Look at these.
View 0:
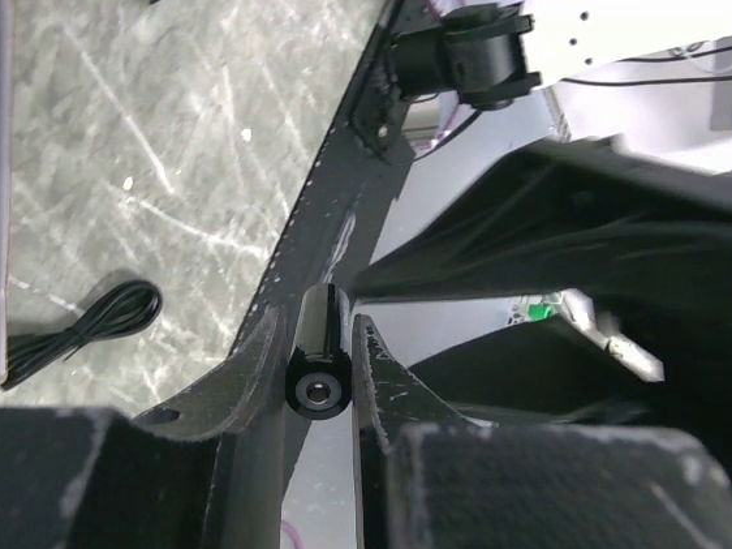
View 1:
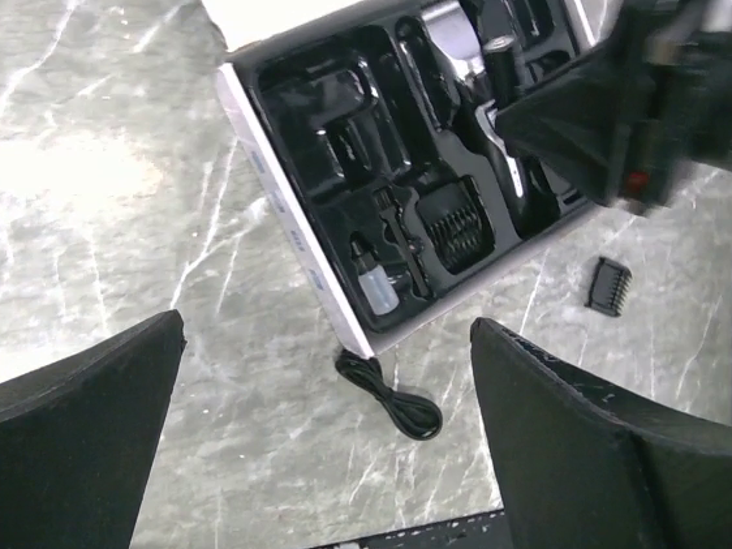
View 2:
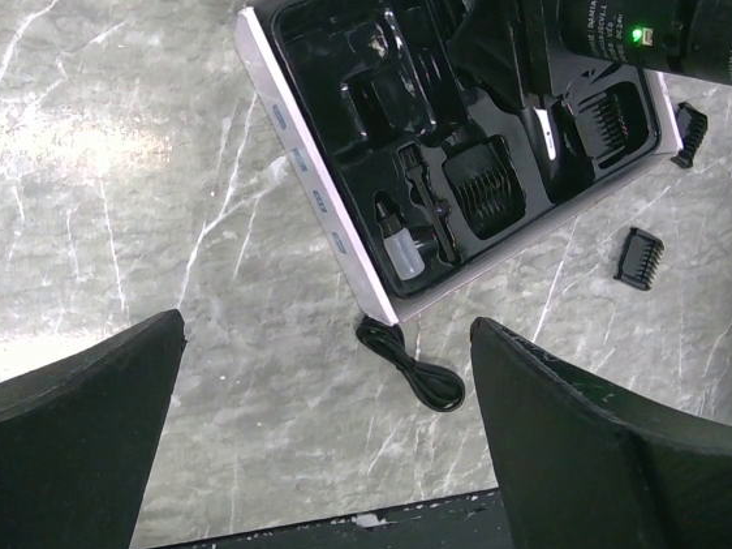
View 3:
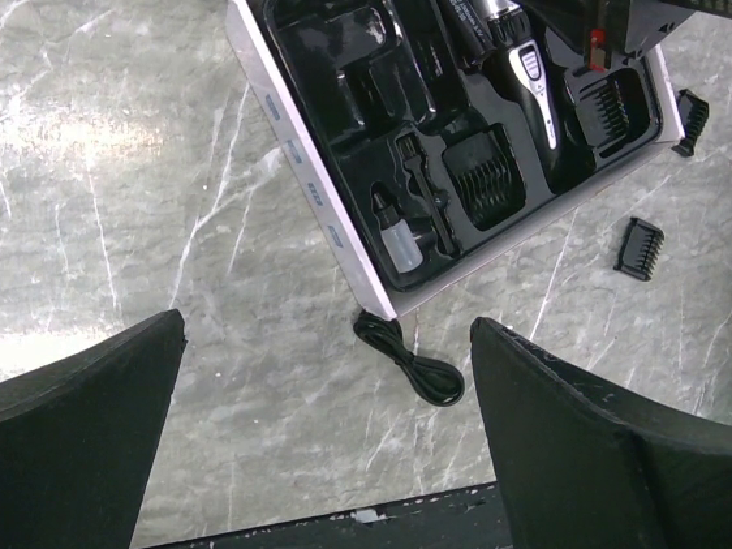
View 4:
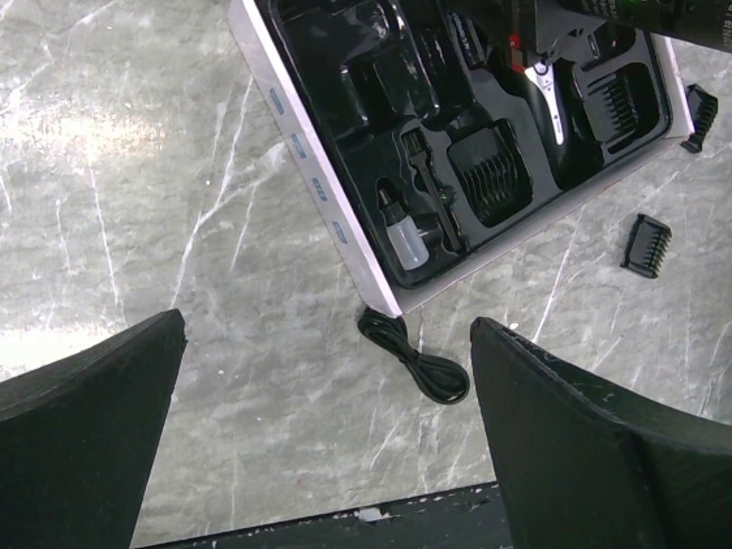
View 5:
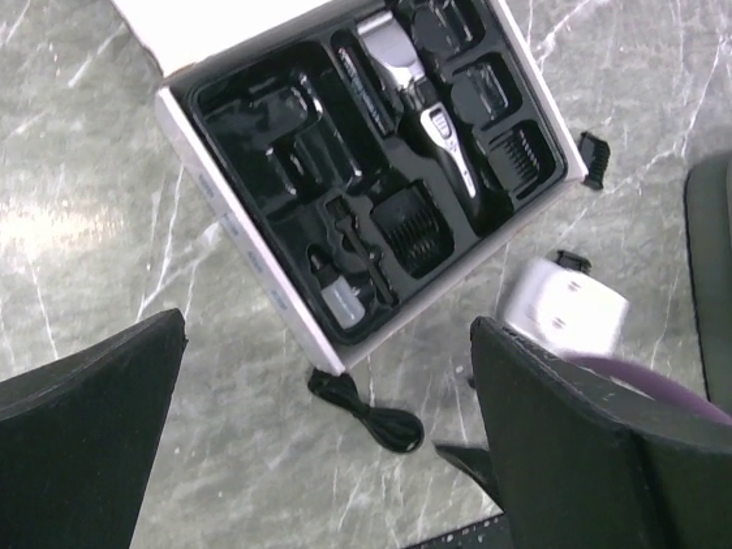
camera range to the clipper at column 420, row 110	37.6cm
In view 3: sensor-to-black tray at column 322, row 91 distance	33.1cm
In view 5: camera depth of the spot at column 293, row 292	31.8cm
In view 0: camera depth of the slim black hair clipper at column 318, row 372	11.9cm
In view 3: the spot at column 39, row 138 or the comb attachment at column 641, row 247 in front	The spot at column 39, row 138
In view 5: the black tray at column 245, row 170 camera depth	34.2cm
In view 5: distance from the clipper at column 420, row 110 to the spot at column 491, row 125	6.5cm
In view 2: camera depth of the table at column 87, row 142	30.5cm
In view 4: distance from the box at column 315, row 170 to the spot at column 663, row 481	26.1cm
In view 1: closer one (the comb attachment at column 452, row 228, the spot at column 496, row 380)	The spot at column 496, row 380
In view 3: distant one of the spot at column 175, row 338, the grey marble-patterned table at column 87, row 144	The grey marble-patterned table at column 87, row 144
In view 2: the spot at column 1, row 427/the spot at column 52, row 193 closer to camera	The spot at column 1, row 427
